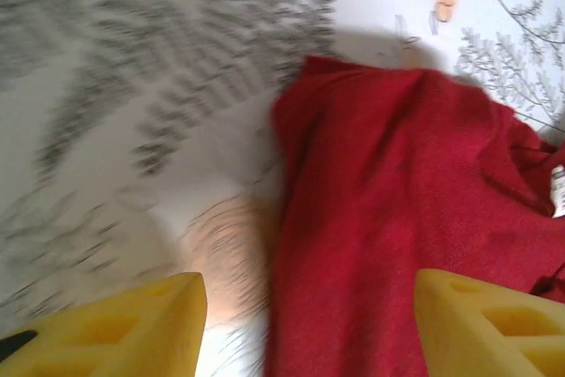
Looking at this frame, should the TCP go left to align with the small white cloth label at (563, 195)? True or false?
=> false
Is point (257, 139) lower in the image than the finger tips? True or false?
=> false
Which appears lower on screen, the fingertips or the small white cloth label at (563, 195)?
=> the fingertips
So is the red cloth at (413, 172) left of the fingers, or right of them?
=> right
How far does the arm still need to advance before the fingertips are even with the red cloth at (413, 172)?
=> 3.8 centimeters
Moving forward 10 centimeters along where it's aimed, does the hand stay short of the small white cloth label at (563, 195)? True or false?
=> false
